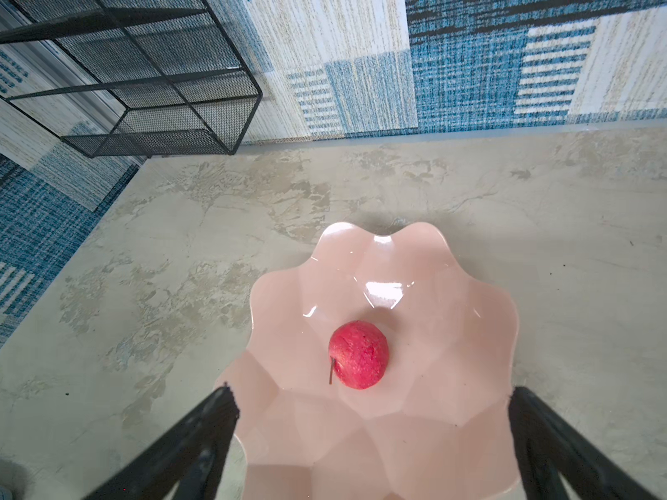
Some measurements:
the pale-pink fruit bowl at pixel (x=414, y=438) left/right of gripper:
right
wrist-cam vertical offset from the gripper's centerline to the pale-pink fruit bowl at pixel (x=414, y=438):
down by 146 millimetres
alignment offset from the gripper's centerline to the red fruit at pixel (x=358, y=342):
left by 10 millimetres, down by 89 millimetres
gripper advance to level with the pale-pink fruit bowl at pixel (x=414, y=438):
77 millimetres
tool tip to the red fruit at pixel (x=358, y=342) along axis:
119 millimetres
